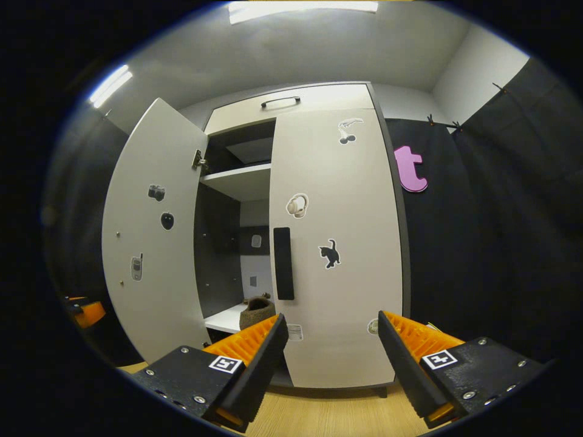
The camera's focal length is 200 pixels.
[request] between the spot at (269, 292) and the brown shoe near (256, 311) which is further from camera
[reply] the spot at (269, 292)
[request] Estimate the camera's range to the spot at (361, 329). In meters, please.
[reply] 0.310 meters
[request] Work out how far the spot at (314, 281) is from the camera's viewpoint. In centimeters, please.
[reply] 35.6 centimeters
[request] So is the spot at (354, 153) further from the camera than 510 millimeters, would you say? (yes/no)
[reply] no
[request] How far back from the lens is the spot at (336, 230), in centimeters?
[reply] 36.4 centimeters
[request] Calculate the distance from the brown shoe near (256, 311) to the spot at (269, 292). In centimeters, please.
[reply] 30.9 centimeters
